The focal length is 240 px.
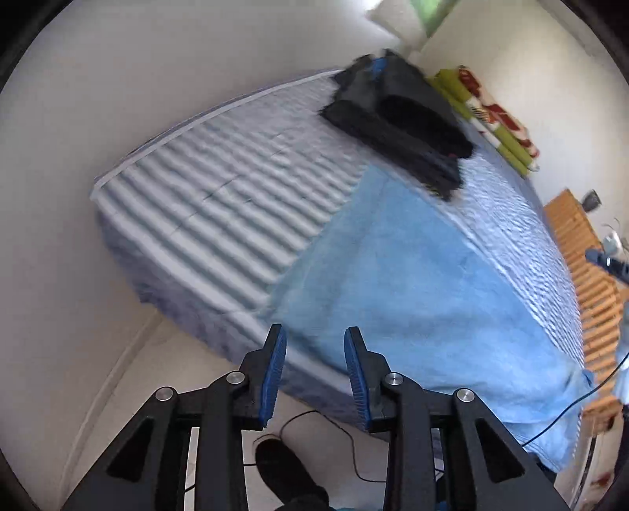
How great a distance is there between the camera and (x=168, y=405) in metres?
0.058

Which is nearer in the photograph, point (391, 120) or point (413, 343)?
point (413, 343)

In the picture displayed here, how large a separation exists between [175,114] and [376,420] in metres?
0.415

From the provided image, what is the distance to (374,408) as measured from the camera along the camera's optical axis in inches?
2.56

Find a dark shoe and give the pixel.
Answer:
(283, 468)

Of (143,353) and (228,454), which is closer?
(228,454)

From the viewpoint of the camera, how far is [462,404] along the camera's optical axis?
0.059 meters

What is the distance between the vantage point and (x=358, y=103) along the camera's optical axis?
1.004 ft

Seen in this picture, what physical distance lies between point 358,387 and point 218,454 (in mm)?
54

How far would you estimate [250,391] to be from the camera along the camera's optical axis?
7.2 centimetres

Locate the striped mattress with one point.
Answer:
[220, 197]

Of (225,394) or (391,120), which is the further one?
(391,120)

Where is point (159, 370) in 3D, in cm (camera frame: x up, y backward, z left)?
(-28.5, -52.4, 43.3)

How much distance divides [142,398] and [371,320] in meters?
0.678

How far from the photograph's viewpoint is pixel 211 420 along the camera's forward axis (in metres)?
0.054

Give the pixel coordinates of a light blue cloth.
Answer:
[413, 283]

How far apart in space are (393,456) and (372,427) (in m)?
0.015

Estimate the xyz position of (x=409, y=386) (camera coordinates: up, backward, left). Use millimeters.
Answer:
(-40, -70, -31)

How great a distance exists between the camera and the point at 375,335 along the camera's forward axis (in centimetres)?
19.2

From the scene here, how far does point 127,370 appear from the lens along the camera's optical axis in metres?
0.477

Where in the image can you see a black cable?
(352, 443)
